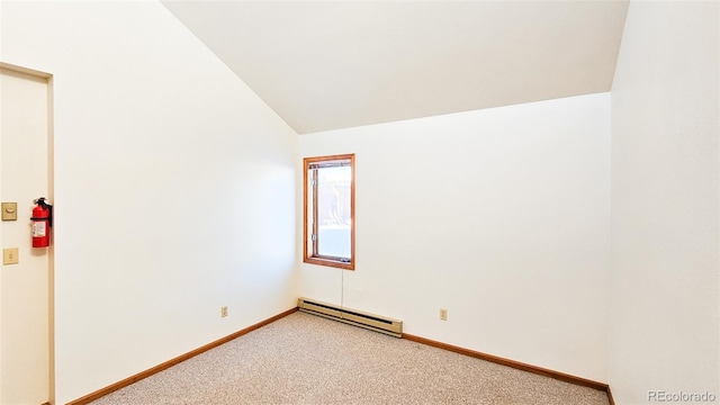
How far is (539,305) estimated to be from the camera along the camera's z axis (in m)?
2.54

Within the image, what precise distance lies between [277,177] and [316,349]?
1966mm

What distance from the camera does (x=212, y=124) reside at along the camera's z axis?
295cm

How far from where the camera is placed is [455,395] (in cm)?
226

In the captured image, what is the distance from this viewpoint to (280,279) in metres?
3.74

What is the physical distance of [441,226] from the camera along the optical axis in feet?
9.83

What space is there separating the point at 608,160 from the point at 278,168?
3189 millimetres

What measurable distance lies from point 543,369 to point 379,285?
1639 mm

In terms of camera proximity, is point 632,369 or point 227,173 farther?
point 227,173

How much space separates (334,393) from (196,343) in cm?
146

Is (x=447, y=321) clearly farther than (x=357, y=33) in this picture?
Yes

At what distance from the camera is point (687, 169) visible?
40.1 inches

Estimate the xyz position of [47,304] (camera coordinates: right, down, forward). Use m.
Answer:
(-2.12, 0.69, 2.06)

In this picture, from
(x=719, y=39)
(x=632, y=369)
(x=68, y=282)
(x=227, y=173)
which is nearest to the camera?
(x=719, y=39)

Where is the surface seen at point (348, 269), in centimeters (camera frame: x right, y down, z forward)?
(-14, 80, 363)

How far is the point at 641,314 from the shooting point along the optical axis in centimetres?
150

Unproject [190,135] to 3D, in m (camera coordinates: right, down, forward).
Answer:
(-1.55, -0.61, 2.78)

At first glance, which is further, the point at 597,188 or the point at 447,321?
the point at 447,321

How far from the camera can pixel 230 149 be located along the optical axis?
312cm

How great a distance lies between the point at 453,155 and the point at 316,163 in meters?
1.77

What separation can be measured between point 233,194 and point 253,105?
1019mm

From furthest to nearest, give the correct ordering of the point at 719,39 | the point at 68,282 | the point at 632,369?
1. the point at 68,282
2. the point at 632,369
3. the point at 719,39

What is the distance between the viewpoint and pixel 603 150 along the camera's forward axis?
2.31 metres
